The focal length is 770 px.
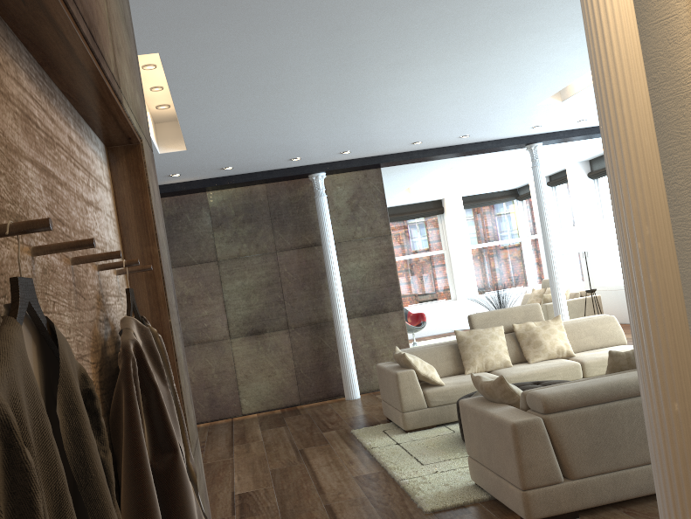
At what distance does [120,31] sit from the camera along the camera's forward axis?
222cm

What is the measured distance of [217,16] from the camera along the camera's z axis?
4205mm

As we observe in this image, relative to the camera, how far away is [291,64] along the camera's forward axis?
17.4ft

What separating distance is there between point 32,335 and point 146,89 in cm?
576

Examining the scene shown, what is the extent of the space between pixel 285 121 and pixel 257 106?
28.6 inches

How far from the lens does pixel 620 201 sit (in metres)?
2.44

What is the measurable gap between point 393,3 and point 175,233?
6.02m

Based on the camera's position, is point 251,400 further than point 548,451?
Yes

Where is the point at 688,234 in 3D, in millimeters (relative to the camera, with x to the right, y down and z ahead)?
(1197, -87, 2691)

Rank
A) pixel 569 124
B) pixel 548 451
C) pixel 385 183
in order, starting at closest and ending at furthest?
pixel 548 451 < pixel 569 124 < pixel 385 183

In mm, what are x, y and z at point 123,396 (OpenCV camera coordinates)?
(-452, 279, 1579)

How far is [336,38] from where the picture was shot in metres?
4.91

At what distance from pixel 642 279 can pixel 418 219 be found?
15.3 metres

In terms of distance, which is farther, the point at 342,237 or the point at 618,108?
the point at 342,237

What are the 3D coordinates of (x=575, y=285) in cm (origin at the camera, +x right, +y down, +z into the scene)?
(470, 53, 1579)

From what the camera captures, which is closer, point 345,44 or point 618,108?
point 618,108

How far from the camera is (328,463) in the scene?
6448mm

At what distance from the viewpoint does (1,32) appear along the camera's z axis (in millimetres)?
1249

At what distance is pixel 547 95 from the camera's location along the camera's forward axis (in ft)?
25.4

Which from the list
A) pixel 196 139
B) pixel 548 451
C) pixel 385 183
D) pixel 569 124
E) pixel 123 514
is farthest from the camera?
pixel 385 183

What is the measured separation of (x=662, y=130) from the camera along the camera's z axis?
2.76 metres

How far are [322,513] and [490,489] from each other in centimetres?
113

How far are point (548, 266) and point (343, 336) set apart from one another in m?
2.91
